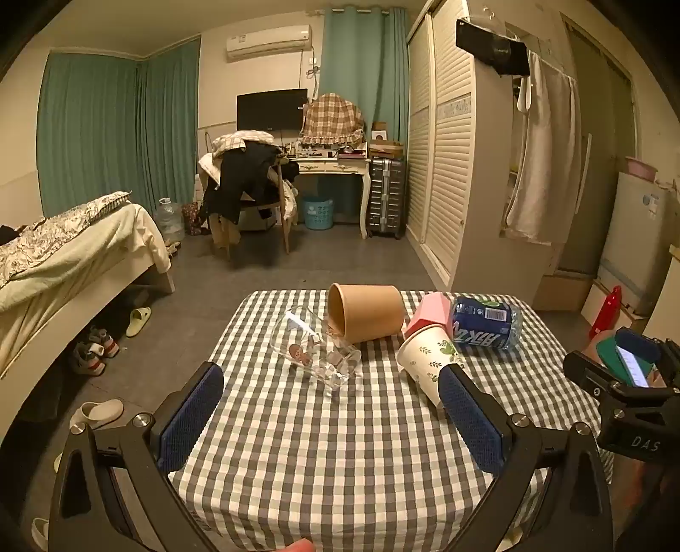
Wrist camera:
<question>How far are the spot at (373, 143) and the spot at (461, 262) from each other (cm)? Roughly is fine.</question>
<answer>138</answer>
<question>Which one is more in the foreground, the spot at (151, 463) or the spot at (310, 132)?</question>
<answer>spot at (151, 463)</answer>
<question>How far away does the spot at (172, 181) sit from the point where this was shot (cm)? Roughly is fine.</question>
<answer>261</answer>
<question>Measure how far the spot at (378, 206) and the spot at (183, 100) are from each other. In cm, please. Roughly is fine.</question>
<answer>263</answer>
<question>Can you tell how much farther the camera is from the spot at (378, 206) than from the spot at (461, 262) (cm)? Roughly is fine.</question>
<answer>100</answer>
